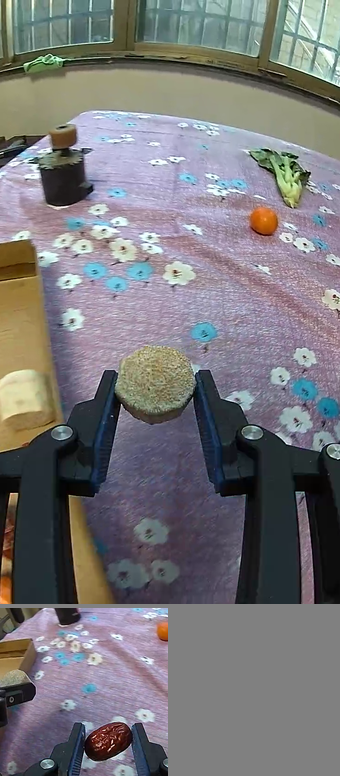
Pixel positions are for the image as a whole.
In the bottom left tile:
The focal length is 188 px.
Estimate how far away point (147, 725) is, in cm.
20.8
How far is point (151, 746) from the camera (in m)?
0.094
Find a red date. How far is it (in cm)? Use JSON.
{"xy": [108, 741], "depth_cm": 10.9}
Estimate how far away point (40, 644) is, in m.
0.380
